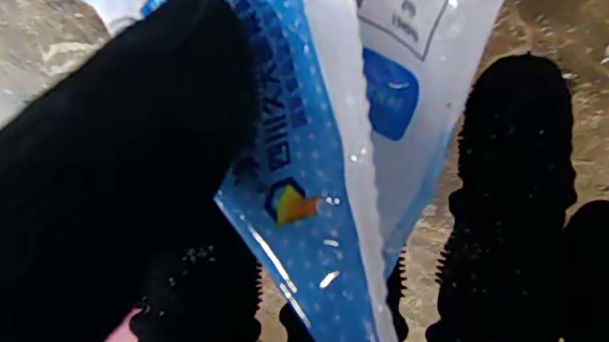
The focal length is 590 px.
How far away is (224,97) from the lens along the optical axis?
78mm

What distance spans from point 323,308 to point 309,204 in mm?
19

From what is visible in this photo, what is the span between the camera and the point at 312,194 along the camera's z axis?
95 mm

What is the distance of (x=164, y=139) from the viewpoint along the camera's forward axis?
0.070 meters

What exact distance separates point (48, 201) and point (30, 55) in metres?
0.259

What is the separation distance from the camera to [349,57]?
88 millimetres

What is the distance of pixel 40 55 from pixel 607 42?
24.9cm

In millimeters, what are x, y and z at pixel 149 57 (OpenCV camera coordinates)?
(-19, -14, 73)

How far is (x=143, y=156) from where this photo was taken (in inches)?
2.67

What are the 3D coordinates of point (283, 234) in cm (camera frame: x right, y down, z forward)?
(-0.4, 1.1, 9.9)

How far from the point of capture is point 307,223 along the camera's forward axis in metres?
0.097

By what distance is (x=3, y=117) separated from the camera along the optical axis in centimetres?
39.1

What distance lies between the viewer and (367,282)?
0.317 feet

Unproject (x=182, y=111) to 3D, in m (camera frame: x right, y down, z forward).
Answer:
(-0.015, -0.007, 0.072)

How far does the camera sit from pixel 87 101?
2.66 inches
